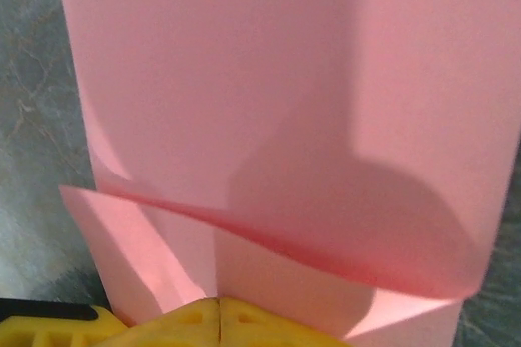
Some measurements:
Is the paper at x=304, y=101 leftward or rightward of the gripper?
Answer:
right
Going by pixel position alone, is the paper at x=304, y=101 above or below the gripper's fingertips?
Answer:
above
